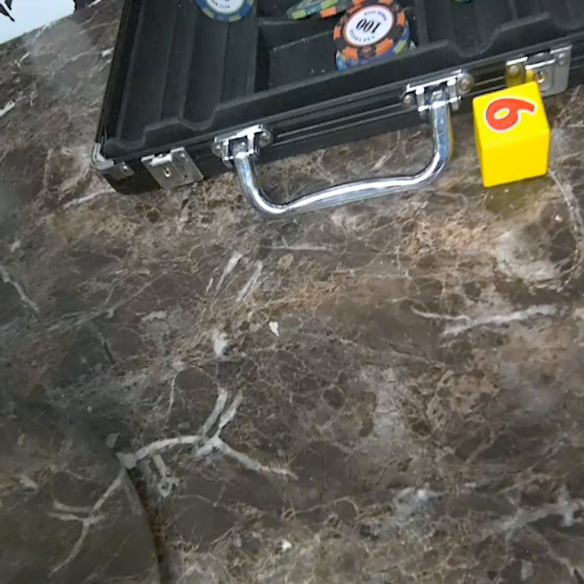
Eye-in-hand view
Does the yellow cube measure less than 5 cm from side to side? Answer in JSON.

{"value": true}

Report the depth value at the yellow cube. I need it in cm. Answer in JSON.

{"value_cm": 23.1}

